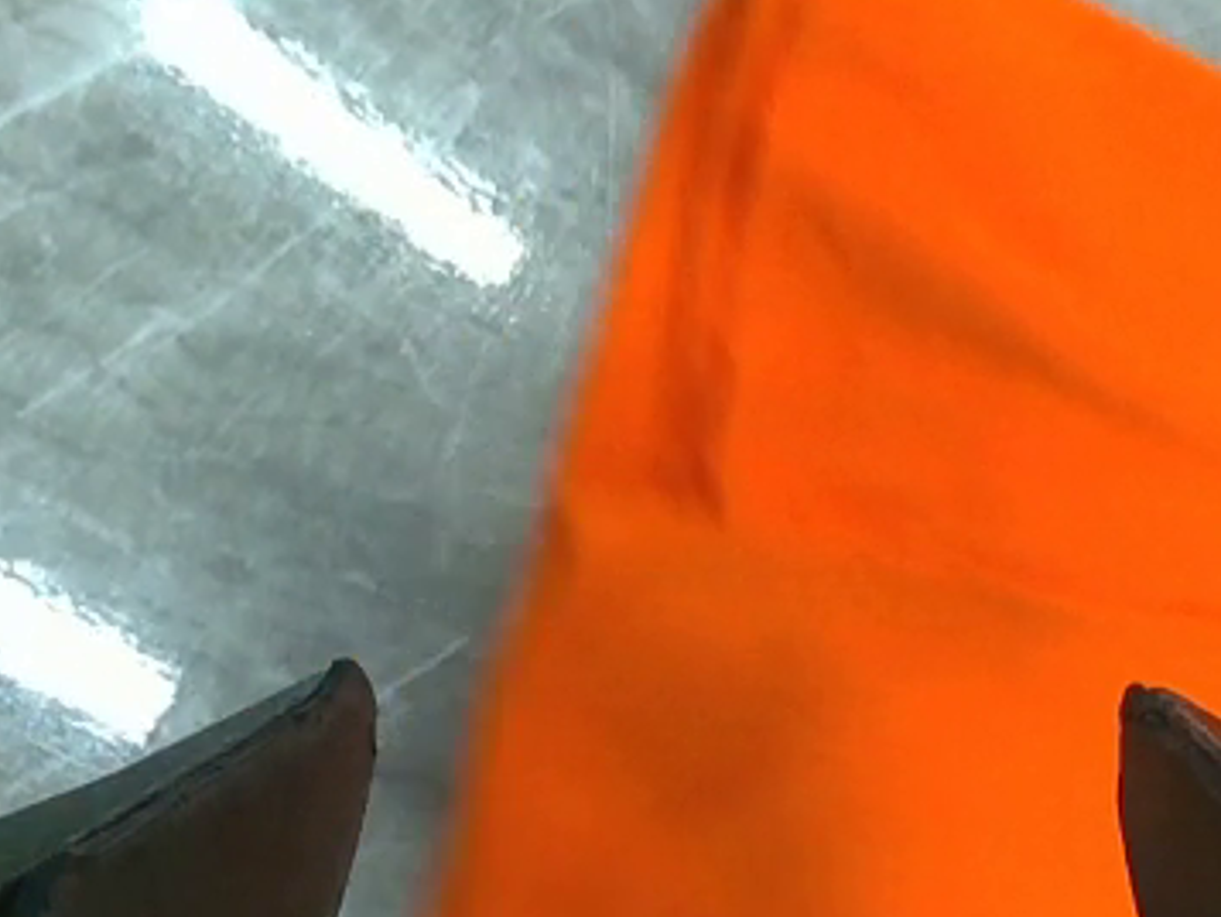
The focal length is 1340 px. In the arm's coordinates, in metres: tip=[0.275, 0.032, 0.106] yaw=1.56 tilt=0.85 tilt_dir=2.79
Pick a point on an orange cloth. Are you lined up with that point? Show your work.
Orange cloth: pixel (1038, 371)
Spot straight below the gripper: (577, 604)
Offset right in the picture ~ 0.089 m
Offset up in the picture ~ 0.042 m
Picture right, in the arm's axes = (cos(yaw), sin(yaw)) = (cos(1.56), sin(1.56)) = (0.011, 1.000)
Picture up, in the arm's axes = (-sin(yaw), cos(yaw)) = (-1.000, 0.011)
Move = offset right * picture right + offset up * picture up = 0.089 * (0.011, 1.000) + 0.042 * (-1.000, 0.011) = (-0.041, 0.089) m
Target = tip + move = (0.275, 0.032) + (-0.041, 0.089) = (0.234, 0.121) m
Length of the move = sqrt((-0.041)**2 + 0.089**2) = 0.098 m
Lined up (within 0.02 m)? 0.098 >= 0.02, so no
